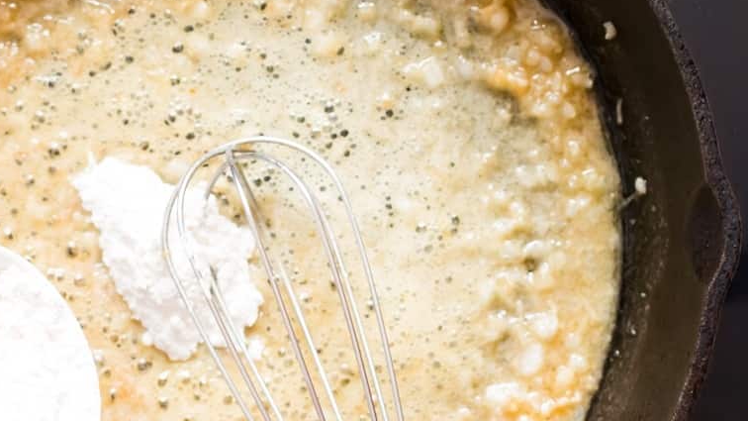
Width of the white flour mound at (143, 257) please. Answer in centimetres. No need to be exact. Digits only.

4

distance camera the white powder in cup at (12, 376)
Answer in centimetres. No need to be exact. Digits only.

40

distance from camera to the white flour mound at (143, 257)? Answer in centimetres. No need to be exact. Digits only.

48

